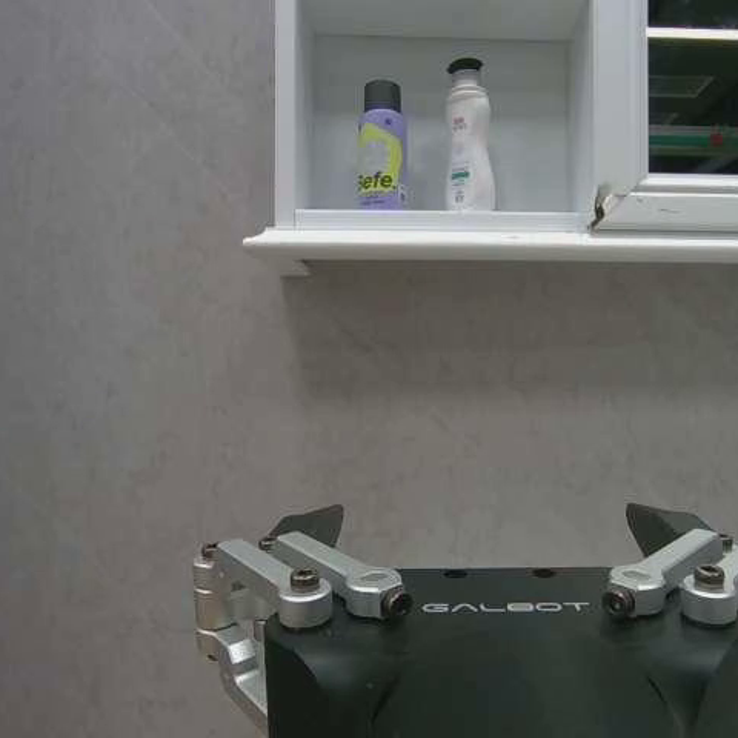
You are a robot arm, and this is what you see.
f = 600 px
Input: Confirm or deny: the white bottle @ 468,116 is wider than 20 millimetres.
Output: Yes.
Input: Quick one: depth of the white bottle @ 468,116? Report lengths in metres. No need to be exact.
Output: 0.55 metres.
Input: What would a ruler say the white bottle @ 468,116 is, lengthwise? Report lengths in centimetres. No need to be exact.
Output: 14 centimetres.
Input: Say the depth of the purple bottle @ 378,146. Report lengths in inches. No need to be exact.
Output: 21 inches.
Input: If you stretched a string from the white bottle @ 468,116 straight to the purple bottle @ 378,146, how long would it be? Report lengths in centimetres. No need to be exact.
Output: 9 centimetres.
